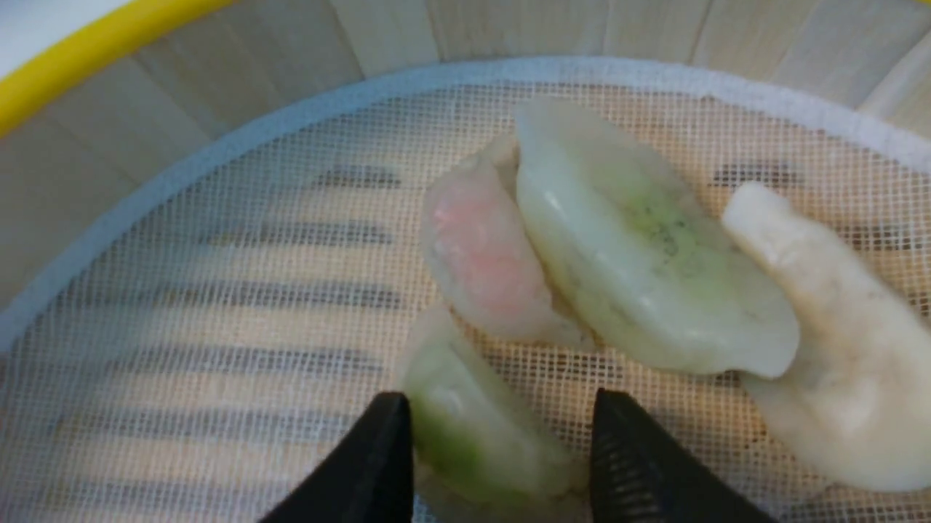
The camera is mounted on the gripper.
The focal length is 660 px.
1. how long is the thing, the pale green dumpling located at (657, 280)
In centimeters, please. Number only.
5.9
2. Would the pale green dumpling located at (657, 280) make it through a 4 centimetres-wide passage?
Yes.
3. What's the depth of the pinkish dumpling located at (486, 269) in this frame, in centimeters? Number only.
11.5
